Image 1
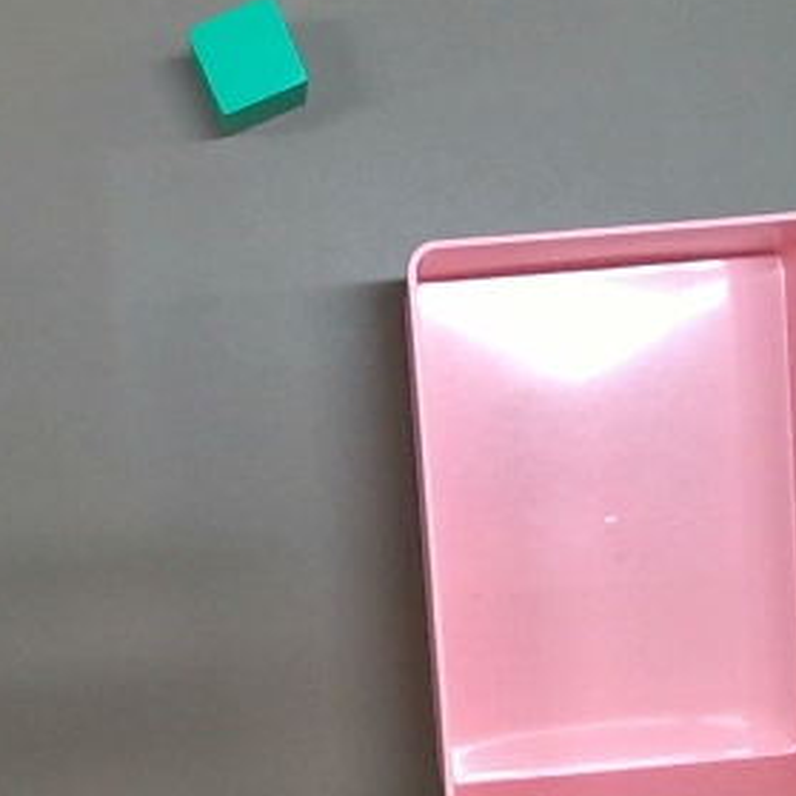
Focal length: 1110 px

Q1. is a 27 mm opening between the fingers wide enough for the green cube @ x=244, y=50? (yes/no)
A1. no

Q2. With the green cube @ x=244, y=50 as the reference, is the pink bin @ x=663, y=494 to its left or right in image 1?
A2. right

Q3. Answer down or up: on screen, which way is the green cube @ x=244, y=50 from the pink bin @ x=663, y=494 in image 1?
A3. up

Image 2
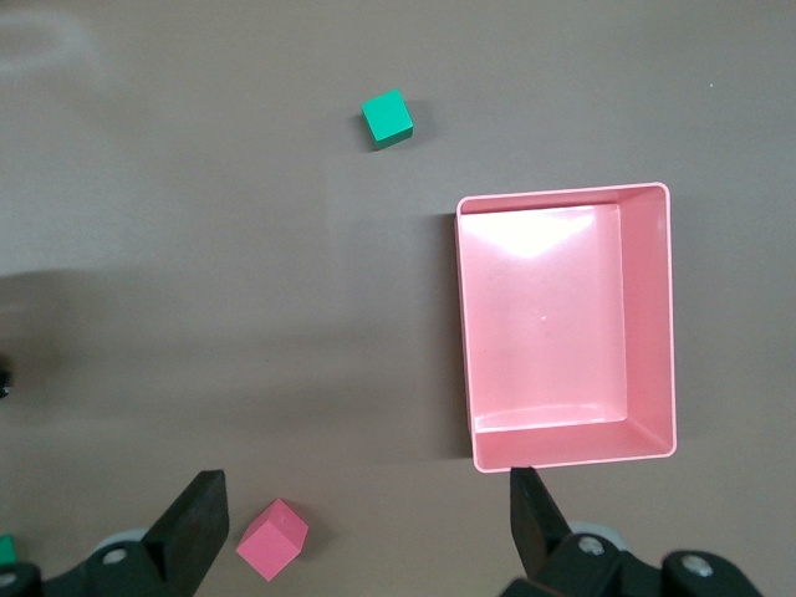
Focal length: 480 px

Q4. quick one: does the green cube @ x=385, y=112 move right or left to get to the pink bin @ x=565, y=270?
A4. right

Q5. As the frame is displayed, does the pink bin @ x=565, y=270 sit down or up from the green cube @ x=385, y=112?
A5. down

